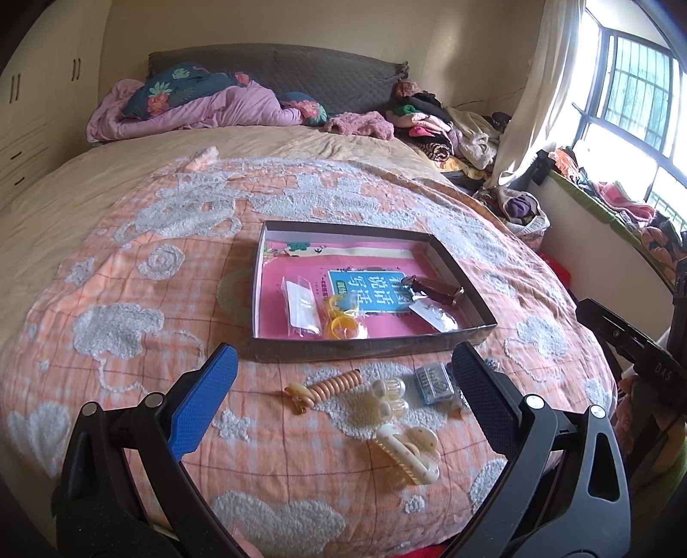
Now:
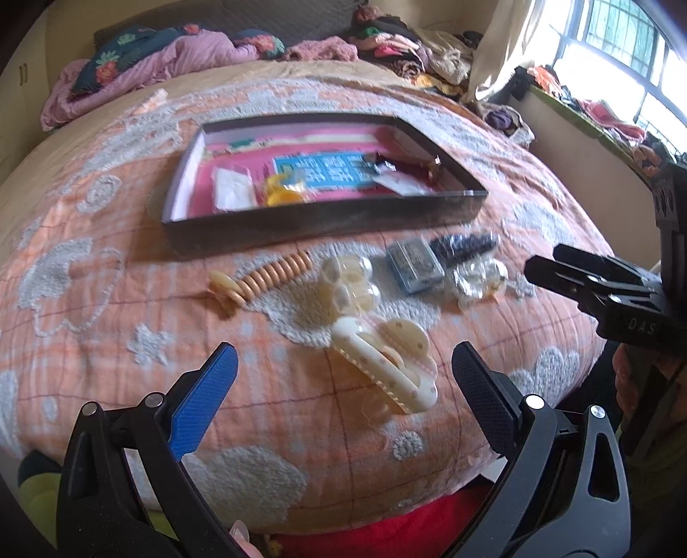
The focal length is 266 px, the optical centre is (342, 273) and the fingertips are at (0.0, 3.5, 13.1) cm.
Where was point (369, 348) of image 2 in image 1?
[400, 444]
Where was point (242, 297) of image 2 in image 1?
[312, 401]
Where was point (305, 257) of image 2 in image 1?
[358, 374]
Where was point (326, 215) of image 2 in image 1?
[376, 346]
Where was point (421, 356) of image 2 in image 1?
[431, 450]
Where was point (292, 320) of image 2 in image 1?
[346, 420]
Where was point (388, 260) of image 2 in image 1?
[415, 378]
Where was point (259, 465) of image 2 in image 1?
[316, 513]
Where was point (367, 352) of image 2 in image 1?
[398, 447]
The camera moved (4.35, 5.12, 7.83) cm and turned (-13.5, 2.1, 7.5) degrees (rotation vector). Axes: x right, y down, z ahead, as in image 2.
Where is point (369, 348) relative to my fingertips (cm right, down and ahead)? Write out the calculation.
Match in image 1: (400, 444)
Lens distortion: too large to triangulate
Estimated depth ≈ 14.5 cm
Right of the camera = (x - centre x) * depth / focal length = (369 - 342) * 14.5 / 266 = 1.5 cm
Down from the camera = (y - centre y) * depth / focal length = (348 - 273) * 14.5 / 266 = 4.1 cm
Offset = (right, down, depth) - fingertips = (1.5, 4.1, 14.5) - (0.0, 3.5, 13.1) = (1.5, 0.6, 1.4) cm
Would the fingertips close on that exact spot? maybe
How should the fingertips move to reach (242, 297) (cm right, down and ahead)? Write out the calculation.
Match in image 1: (312, 401)
Lens distortion: small
Without the rotation = (312, 401) rotated by (13.5, -2.1, -7.5) degrees = (317, 334)
Shift in x = 317 - 242 = 75 px
Pixels from centre = 317 - 342 = -25 px
Depth = (focal length * move right - pixels from centre * move ahead) / shift = (266 * 4.35 - (-25) * 7.83) / 75 = (1157.1 - (-195.75)) / 75 = 1352.85 / 75 = 18.0 cm
Right of the camera ≈ -7.2 cm
Down from the camera ≈ 1.7 cm
Offset = (right, down, depth) - fingertips = (-7.2, 1.7, 18.0) - (0.0, 3.5, 13.1) = (-7.2, -1.8, 4.9) cm
Would the fingertips close on that exact spot? no
